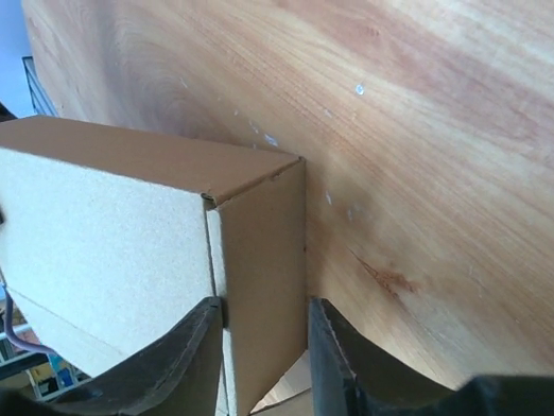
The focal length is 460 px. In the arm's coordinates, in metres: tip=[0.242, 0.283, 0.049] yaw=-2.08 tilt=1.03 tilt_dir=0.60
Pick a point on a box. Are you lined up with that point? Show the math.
Box: at (155, 218)
Spot straight below the gripper: (340, 272)
Gap right in the image ≈ -0.032 m
Gap up in the image ≈ 0.024 m
Image right, in the arm's axes = (cos(yaw), sin(yaw)) = (cos(-2.08), sin(-2.08)) = (-0.487, -0.873)
Image up, in the arm's axes = (-sin(yaw), cos(yaw)) = (0.873, -0.487)
Move = gap right * image right + gap up * image up = -0.032 * (-0.487, -0.873) + 0.024 * (0.873, -0.487) = (0.037, 0.016) m
Goal = tip + move = (0.242, 0.283) + (0.037, 0.016) = (0.279, 0.299) m
Distance to move = sqrt(0.037^2 + 0.016^2) = 0.040 m
Lined up (within 0.02 m)? 0.040 >= 0.02, so no
